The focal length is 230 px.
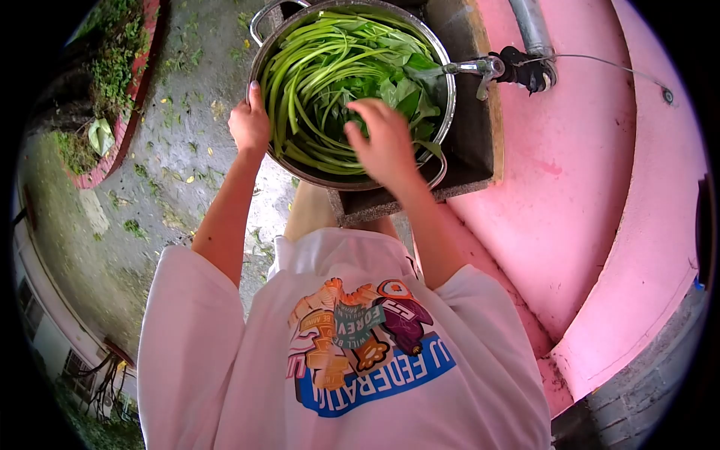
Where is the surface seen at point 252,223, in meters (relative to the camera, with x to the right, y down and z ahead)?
(-0.718, -0.055, 1.384)

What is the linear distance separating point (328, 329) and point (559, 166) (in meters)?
0.474

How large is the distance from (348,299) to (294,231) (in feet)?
1.104

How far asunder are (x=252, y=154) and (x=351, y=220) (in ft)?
0.973

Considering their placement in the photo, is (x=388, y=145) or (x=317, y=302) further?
(x=388, y=145)

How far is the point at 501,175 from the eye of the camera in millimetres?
516

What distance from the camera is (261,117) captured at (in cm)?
29.6

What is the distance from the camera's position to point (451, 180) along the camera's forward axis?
0.560 metres

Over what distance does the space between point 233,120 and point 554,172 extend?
0.578m

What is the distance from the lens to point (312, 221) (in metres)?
0.600

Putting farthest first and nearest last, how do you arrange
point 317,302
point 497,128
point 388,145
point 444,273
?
point 497,128
point 444,273
point 388,145
point 317,302

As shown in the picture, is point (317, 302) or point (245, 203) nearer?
point (317, 302)

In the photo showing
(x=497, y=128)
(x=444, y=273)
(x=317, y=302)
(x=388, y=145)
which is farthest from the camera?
(x=497, y=128)

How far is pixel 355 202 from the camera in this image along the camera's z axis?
583 mm

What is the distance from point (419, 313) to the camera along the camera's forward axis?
0.250 meters

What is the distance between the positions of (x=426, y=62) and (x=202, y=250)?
44.2 centimetres

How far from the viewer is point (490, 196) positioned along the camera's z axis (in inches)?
24.28

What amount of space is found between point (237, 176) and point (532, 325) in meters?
0.719

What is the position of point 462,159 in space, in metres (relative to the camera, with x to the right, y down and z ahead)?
(0.310, -0.223, 0.647)

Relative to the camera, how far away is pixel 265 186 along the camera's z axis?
1265mm

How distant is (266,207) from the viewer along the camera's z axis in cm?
131.6

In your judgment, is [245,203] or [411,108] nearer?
[245,203]

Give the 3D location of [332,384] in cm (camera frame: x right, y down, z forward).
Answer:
(-2.7, 13.8, 17.5)
